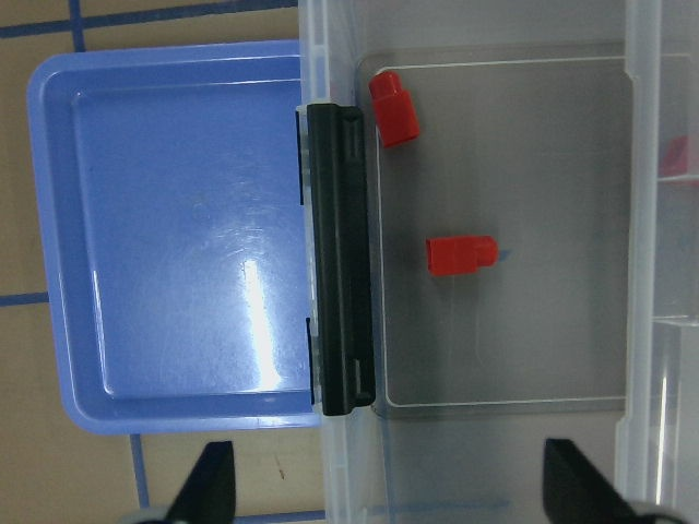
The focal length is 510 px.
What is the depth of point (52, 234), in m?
0.440
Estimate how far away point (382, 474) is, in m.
0.483
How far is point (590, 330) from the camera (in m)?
0.463
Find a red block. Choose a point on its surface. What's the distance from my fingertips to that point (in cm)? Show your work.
Where the fingertips would meet: pixel (391, 445), depth ~ 16.0 cm
Red block: pixel (452, 255), depth ~ 42.3 cm
Forward = object depth - fingertip depth = 42.3 - 16.0 = 26.3 cm
Right of the fingertips ~ 7.1 cm
Down from the fingertips ~ -6.3 cm
Straight-line distance = sqrt(forward**2 + right**2 + down**2) = sqrt(26.3**2 + 7.1**2 + (-6.3)**2) = 28.0 cm
